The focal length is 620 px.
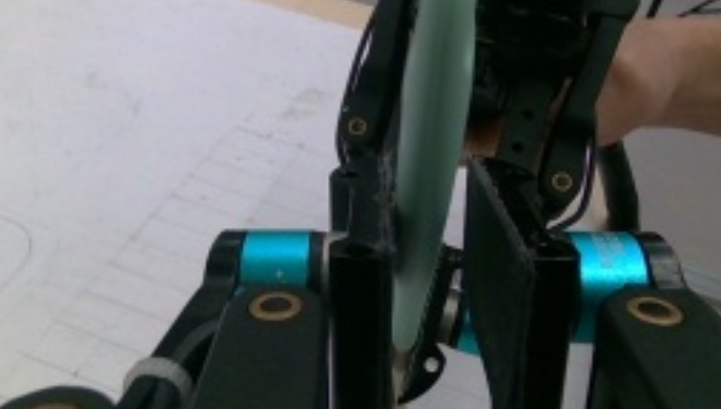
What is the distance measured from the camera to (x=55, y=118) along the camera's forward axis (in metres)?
0.389

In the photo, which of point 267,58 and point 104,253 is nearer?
point 104,253

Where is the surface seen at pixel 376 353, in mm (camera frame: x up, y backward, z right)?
(-18, -77, 2)

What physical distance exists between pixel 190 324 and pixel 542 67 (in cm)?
13.7

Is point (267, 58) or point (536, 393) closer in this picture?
point (536, 393)

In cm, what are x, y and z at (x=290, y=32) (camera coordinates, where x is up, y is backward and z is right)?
(14.9, -53.4, -6.1)

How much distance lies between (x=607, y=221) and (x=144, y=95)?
33.7cm

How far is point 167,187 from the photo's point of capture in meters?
0.358

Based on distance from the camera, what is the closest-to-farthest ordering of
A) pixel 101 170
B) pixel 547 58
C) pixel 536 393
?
pixel 536 393, pixel 547 58, pixel 101 170

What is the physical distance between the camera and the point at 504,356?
3.26 inches

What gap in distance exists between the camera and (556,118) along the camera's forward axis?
177mm

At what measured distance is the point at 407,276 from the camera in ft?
0.305

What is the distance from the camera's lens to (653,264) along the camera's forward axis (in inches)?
3.24

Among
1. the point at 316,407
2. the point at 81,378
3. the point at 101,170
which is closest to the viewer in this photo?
the point at 316,407

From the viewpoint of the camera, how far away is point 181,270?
1.024 ft

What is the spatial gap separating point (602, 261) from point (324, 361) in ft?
0.137

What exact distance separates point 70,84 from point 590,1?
36.2cm

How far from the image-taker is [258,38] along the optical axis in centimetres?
51.5

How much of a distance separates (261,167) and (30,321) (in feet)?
0.515

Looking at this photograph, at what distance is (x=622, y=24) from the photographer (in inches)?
6.95

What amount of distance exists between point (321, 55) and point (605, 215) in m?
0.253

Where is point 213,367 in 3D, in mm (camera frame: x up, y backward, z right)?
(-16, -61, -14)

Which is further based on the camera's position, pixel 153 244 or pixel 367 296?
pixel 153 244
